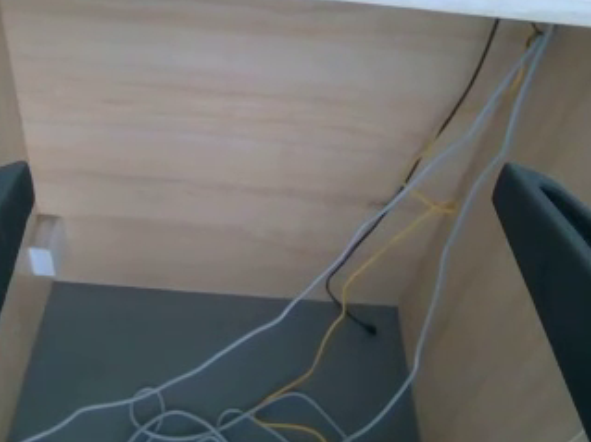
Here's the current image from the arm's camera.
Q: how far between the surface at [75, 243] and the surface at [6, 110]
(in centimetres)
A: about 35.6 centimetres
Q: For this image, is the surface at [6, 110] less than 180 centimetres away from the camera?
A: yes
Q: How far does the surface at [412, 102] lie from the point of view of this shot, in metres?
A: about 0.914 metres
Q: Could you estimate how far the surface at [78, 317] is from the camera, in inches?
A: about 44.1 inches
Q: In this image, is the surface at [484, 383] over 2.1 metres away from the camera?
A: no
